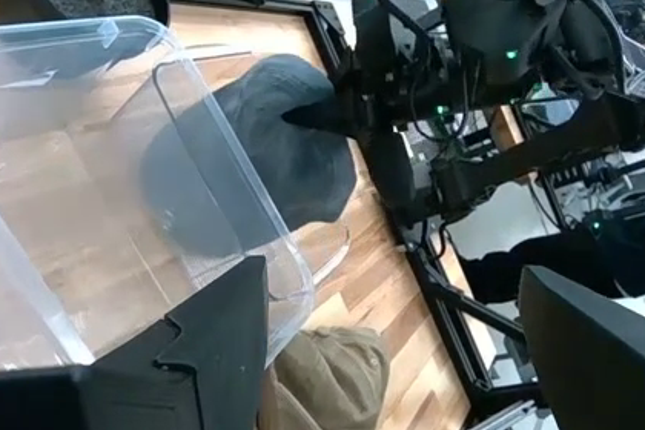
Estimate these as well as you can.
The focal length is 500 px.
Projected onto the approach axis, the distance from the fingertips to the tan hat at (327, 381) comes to 0.322 meters.
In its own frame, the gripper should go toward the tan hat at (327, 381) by 0.062 meters to the left and 0.292 meters down.
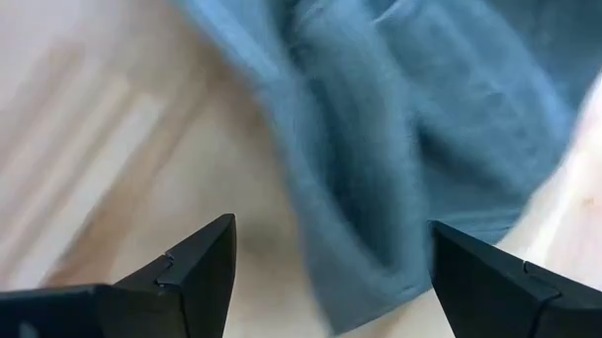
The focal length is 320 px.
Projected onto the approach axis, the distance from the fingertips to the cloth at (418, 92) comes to 0.027 meters.
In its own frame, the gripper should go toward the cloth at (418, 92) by 0.027 meters to the right and 0.046 meters up.
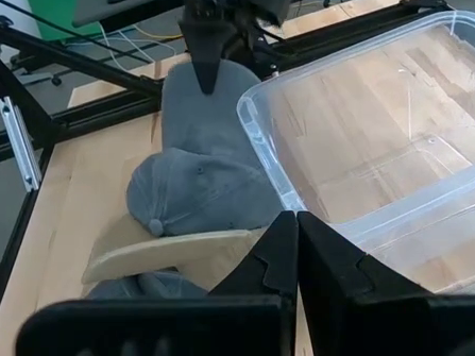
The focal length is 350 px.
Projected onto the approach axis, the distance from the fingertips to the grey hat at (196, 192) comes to 0.216 meters.
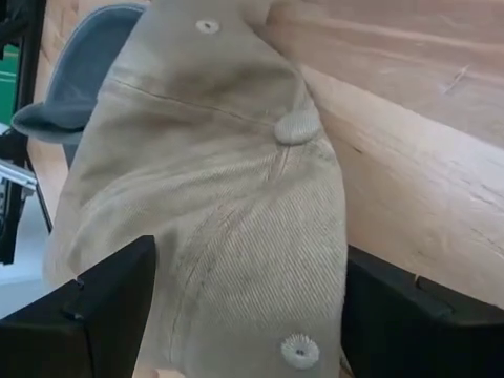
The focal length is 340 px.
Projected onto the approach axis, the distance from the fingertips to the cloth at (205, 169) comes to 0.027 meters.
